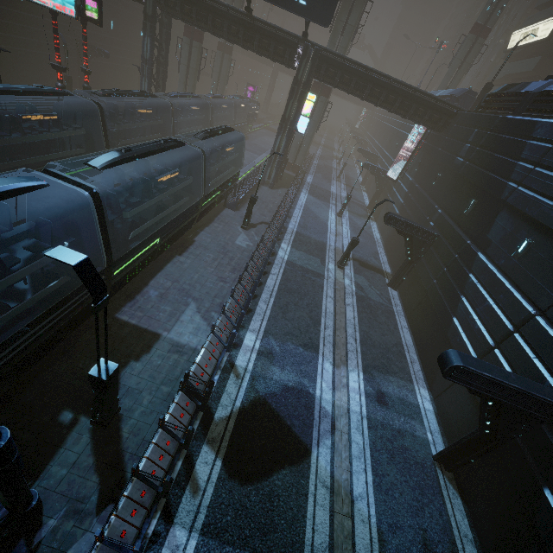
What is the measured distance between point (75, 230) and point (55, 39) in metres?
17.6

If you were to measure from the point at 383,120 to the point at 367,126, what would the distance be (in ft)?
66.3

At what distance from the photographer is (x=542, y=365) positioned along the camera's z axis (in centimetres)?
906

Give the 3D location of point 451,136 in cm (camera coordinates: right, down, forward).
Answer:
(1386, -1112, 2191)

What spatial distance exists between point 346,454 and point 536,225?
1196cm

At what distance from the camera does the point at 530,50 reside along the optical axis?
123 feet

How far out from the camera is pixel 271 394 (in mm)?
10562

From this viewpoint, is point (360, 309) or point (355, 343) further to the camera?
point (360, 309)

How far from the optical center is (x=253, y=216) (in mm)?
22281

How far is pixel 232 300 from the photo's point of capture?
42.2 feet

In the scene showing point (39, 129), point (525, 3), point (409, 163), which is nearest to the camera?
point (39, 129)

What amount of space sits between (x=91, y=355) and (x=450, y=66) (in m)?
50.2

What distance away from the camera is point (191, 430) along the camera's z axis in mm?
7473

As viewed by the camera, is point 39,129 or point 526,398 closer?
point 526,398

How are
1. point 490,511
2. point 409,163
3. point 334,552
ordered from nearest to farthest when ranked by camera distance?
1. point 334,552
2. point 490,511
3. point 409,163

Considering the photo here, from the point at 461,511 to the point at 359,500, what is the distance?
4024 millimetres

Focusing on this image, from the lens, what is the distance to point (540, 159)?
12438mm

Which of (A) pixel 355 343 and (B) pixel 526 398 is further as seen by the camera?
(A) pixel 355 343

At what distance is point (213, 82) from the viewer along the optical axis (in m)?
42.2

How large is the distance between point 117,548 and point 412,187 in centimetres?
2878

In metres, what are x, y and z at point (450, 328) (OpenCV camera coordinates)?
(8.56, 2.57, 13.60)

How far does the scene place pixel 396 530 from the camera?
27.7ft

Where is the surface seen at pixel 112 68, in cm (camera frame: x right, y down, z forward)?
(-2221, -2818, 3750)
